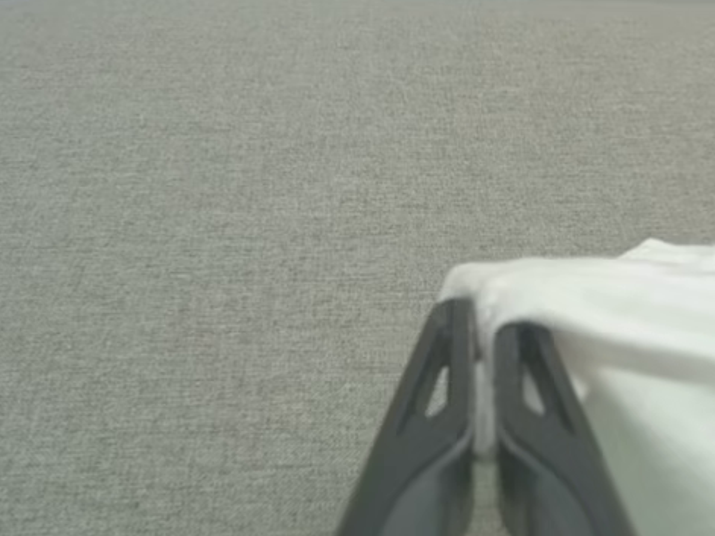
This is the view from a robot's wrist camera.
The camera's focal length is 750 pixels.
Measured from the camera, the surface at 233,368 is 21.3 cm away.
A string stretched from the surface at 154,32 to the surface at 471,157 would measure 18.5 cm.
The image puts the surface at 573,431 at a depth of 7.9 cm.
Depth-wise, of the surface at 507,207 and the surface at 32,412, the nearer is the surface at 32,412.
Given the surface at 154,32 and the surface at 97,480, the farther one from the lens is the surface at 154,32.
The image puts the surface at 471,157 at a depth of 27.5 cm.
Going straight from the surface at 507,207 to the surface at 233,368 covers 10.8 cm.
